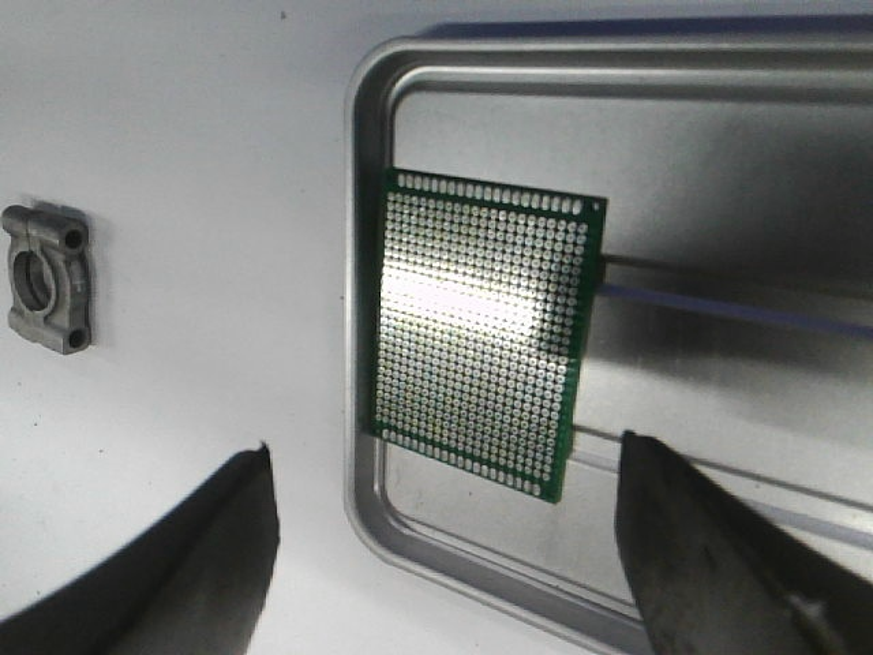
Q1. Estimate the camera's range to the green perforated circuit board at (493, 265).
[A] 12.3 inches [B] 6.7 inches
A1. B

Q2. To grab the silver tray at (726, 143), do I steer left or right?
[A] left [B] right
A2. B

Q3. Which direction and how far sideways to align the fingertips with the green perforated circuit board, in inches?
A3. right: 0.5 inches

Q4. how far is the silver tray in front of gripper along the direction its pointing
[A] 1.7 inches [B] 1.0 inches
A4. A

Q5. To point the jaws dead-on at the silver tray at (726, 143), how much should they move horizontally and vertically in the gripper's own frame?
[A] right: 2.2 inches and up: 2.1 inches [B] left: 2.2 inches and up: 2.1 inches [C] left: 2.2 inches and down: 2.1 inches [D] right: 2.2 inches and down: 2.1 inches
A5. A

